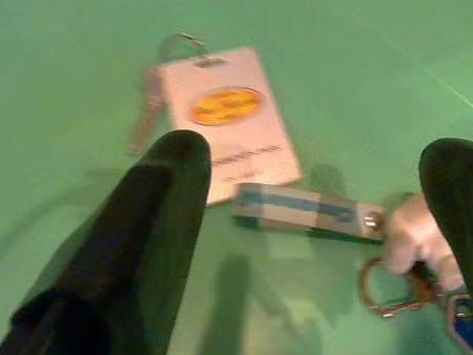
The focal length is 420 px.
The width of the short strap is 1.6cm.
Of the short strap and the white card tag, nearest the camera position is the short strap.
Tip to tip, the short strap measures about 6.1cm.
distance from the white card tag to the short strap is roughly 6.1cm
